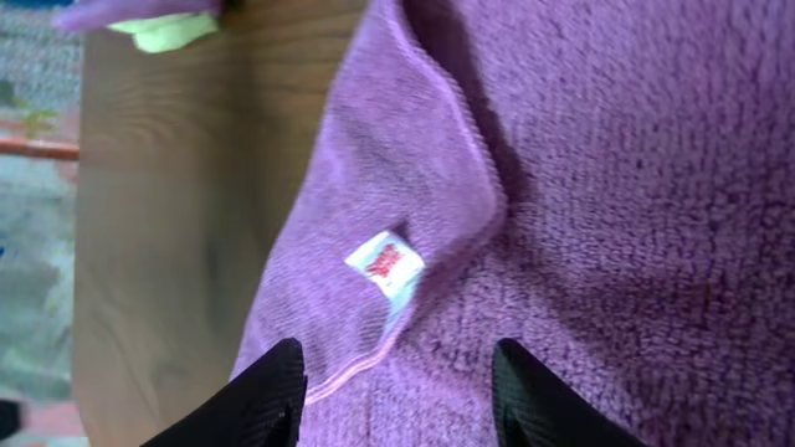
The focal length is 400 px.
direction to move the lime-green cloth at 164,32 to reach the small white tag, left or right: right
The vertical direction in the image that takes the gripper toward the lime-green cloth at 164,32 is up.
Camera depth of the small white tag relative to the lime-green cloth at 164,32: closer.
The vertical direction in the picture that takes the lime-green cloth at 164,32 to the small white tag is down.
